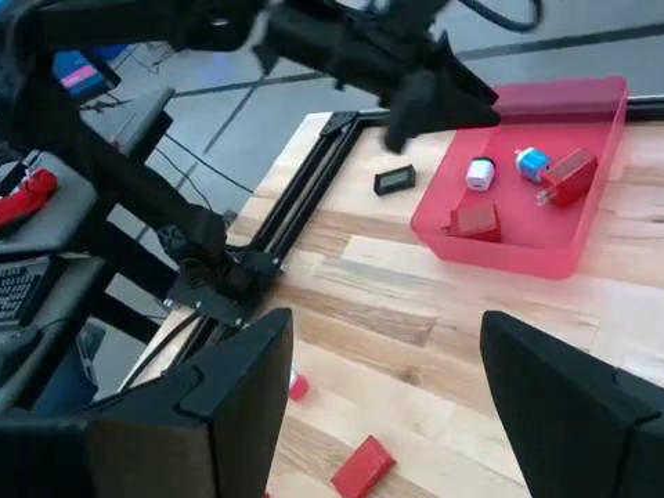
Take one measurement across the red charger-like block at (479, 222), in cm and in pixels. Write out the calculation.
Real size ≈ 5.7 cm
Edge pixels: (451, 222), (498, 222)
Apparent size = 498 - 451 = 47 px
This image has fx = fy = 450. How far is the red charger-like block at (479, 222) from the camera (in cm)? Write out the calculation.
Distance = focal length × real size / apparent size = 450 × 5.7 / 47 = 54.6 cm
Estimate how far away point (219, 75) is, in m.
4.100
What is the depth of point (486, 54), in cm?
245.6
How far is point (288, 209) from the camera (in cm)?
78.0
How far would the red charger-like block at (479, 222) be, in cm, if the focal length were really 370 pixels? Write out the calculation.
Distance = focal length × real size / apparent size = 370 × 5.7 / 47 = 44.9 cm
